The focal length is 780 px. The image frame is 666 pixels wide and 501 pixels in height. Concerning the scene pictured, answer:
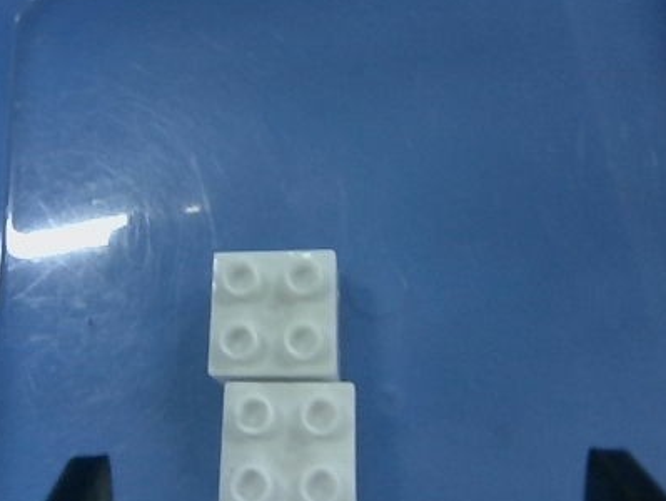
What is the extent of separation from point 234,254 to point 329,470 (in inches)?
2.30

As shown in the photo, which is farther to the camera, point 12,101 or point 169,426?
point 12,101

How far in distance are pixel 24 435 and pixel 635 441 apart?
159mm

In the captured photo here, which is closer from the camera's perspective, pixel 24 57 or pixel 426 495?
pixel 426 495

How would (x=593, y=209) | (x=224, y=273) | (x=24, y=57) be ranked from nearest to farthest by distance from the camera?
1. (x=224, y=273)
2. (x=593, y=209)
3. (x=24, y=57)

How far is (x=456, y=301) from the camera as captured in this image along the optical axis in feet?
0.71

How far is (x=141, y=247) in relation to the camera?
0.22 m

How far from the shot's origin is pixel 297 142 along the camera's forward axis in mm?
232

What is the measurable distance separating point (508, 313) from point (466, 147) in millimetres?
50

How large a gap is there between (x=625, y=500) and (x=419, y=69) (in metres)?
0.14

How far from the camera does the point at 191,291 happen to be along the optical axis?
0.22 meters

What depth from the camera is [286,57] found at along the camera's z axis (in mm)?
241

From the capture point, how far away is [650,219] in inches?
8.66

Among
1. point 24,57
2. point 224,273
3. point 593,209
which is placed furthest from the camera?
point 24,57

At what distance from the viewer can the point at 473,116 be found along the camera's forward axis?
0.761 ft

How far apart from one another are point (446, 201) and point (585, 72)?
0.194ft

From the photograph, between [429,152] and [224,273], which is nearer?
[224,273]

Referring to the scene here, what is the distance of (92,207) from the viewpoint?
0.749 ft

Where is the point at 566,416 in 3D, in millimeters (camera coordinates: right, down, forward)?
(59, 42, 206)

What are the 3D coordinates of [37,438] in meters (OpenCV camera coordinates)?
(-0.080, 0.051, 0.209)

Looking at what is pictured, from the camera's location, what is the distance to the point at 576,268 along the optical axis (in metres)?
0.22

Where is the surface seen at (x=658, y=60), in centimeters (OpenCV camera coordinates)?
(9.7, -5.7, 23.4)
